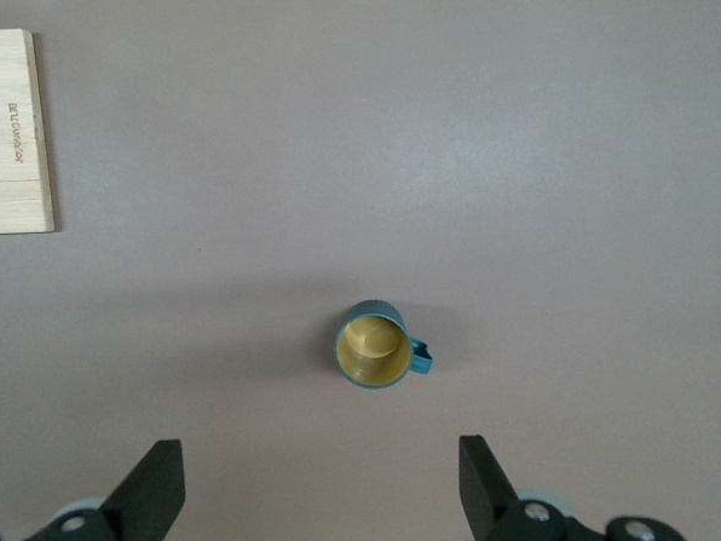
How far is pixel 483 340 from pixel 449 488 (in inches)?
8.00

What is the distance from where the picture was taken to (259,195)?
57.7 cm

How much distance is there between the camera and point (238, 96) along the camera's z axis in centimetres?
56.4

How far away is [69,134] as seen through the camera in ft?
1.890

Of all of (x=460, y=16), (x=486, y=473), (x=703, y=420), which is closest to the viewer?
(x=486, y=473)

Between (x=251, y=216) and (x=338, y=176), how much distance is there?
0.119m

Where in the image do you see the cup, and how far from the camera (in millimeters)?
(381, 346), 587 millimeters

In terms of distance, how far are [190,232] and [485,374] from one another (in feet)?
1.355

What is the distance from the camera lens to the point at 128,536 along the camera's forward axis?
4.46 inches

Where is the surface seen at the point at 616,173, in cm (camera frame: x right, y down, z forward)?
(30.5, -11.6, 55.9)

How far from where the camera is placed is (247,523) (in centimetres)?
62.8

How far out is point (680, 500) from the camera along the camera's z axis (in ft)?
1.977

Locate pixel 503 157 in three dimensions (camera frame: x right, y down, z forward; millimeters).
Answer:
(171, -135, 561)

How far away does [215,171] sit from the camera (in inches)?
22.66

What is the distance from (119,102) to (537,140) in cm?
51.1

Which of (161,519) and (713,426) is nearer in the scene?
(161,519)

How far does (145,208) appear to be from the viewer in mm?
584

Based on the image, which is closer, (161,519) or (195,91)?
(161,519)
